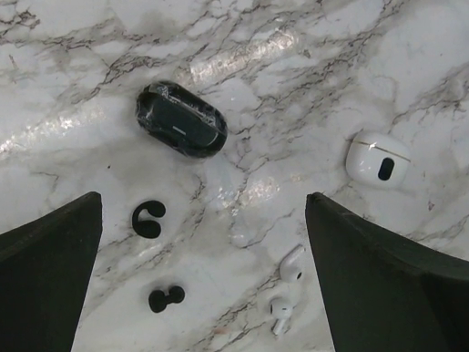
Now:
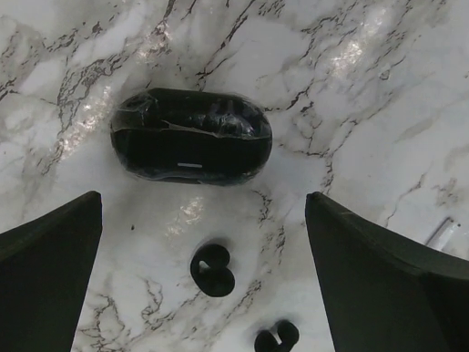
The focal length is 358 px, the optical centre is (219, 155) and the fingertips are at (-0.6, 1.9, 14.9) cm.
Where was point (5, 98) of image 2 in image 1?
[80, 48]
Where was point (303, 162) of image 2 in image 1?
[232, 170]
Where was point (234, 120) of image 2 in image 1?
[213, 118]
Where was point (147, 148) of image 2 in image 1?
[162, 108]
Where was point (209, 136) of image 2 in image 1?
[198, 118]
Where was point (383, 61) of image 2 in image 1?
[291, 132]
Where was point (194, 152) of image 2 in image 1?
[185, 123]
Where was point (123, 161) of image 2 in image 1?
[138, 112]
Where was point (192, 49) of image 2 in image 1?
[200, 77]
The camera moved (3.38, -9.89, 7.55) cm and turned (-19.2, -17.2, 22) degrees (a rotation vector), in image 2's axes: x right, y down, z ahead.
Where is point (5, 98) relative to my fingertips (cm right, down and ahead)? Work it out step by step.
Match in image 1: (80, 48)
Lens distortion: small
Without the rotation = (80, 48) rotated by (19.2, 17.2, -22) degrees = (127, -36)
Shift in y = -36 - 98 = -134 px
Pixels from centre = -36 - 155 = -191 px
Depth = (focal length · move down - pixels from centre · move ahead) / shift = (358 · (-9.89) - (-191) · 7.55) / (-134) = (-3540.62 - (-1442.05)) / (-134) = -2098.57 / (-134) = 15.7 cm
Right of the camera = (x - centre x) · depth / focal length = (5 - 219) · 15.7 / 358 = -9.4 cm
Down from the camera = (y - centre y) · depth / focal length = (98 - 155) · 15.7 / 358 = -2.5 cm
From the fingertips = (right, down, depth) - fingertips = (-9.4, -2.5, 15.7) - (-0.6, 1.9, 14.9) = (-8.8, -4.4, 0.8) cm
Between the fingers? no
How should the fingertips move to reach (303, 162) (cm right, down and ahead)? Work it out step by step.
Match in image 1: (232, 170)
Lens distortion: small
Without the rotation = (232, 170) rotated by (19.2, 17.2, -22) degrees = (326, 17)
Shift in y = 17 - 162 = -145 px
Pixels from centre = 17 - 155 = -138 px
Depth = (focal length · move down - pixels from centre · move ahead) / shift = (358 · (-9.89) - (-138) · 7.55) / (-145) = (-3540.62 - (-1041.9)) / (-145) = -2498.72 / (-145) = 17.2 cm
Right of the camera = (x - centre x) · depth / focal length = (303 - 219) · 17.2 / 358 = 4.0 cm
Down from the camera = (y - centre y) · depth / focal length = (162 - 155) · 17.2 / 358 = 0.3 cm
From the fingertips = (right, down, depth) - fingertips = (4.0, 0.3, 17.2) - (-0.6, 1.9, 14.9) = (4.6, -1.6, 2.3) cm
Between the fingers? no
